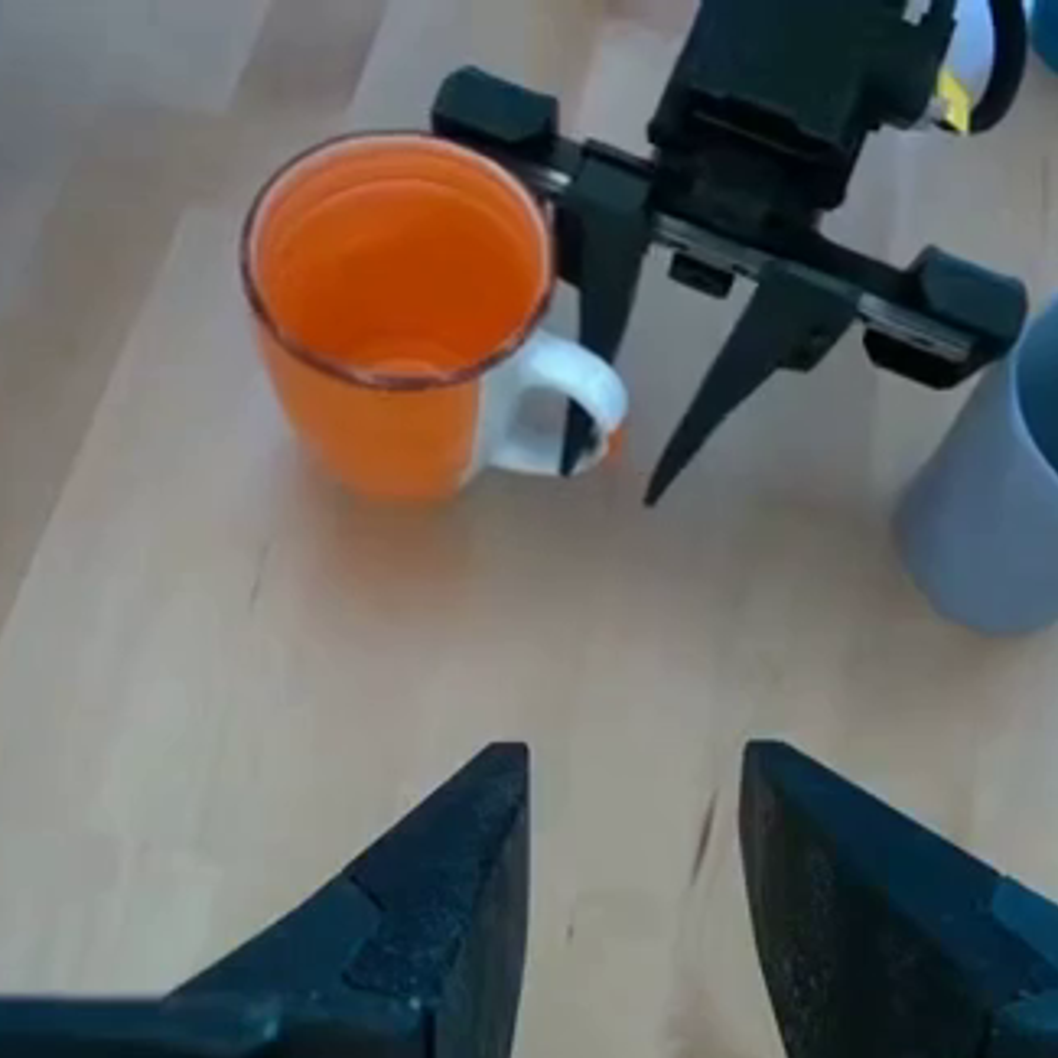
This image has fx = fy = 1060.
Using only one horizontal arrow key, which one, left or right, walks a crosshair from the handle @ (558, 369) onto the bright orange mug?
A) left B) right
A) left
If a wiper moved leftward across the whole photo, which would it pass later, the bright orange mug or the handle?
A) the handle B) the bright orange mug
B) the bright orange mug
